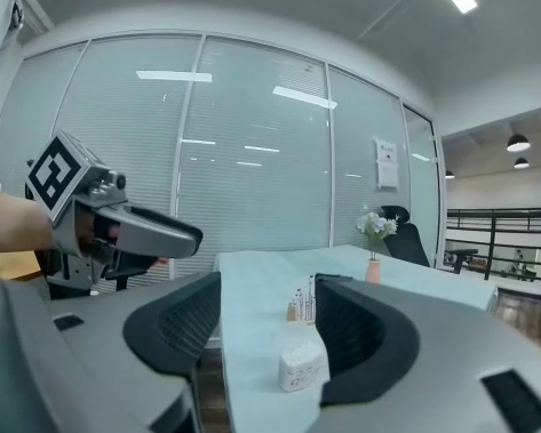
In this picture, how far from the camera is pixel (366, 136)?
1392 mm
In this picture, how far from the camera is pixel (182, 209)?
983 mm
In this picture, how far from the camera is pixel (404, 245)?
1312 mm
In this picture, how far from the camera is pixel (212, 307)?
107 mm
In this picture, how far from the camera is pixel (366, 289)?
83 mm
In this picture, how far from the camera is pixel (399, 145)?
1567 mm
